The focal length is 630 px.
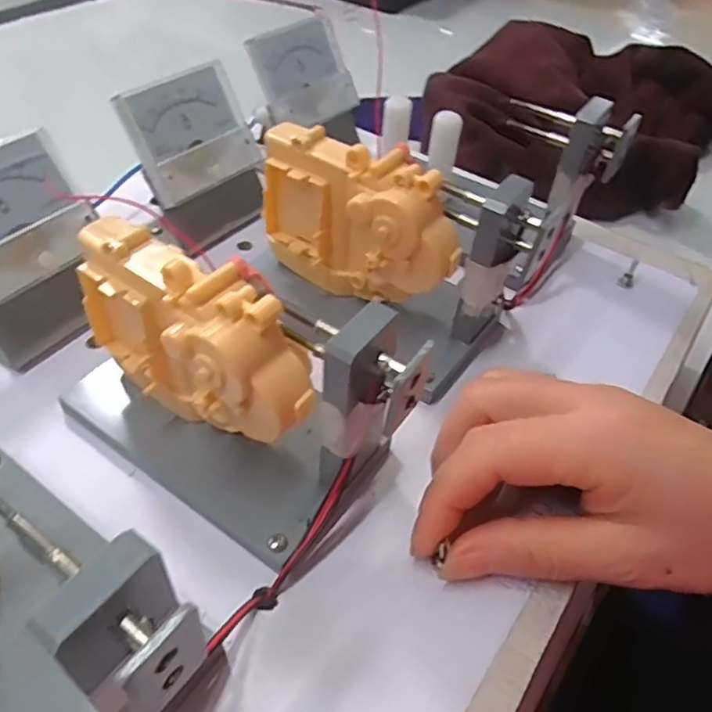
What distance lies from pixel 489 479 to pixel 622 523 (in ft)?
0.15

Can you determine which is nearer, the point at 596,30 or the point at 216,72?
the point at 216,72

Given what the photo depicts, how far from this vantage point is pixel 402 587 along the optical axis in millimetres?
218

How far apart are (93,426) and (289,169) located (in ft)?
0.45

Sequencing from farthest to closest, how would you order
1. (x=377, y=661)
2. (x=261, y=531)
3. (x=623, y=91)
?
(x=623, y=91) > (x=261, y=531) > (x=377, y=661)

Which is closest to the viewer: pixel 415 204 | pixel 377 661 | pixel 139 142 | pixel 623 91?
pixel 377 661

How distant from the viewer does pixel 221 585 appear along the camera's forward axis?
0.22m

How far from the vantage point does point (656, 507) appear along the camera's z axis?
0.20 m

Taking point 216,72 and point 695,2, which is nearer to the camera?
point 216,72

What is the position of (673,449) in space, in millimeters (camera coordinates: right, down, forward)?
(102, 30, 201)

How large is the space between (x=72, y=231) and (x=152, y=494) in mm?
126

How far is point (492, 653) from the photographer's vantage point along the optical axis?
0.20 meters

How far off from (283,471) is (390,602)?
0.06 m

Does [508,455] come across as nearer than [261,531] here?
Yes

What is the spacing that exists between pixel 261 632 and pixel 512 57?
531 millimetres

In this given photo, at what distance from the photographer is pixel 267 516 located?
23.1 cm

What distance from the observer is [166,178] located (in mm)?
311

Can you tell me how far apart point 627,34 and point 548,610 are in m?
0.93

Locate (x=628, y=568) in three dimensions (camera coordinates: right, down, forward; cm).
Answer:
(9.0, 7.0, 20.6)

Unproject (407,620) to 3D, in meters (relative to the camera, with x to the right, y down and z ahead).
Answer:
(0.017, 0.089, 0.211)

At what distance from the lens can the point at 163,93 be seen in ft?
1.02

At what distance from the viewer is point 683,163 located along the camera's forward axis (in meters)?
0.46

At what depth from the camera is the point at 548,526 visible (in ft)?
0.71
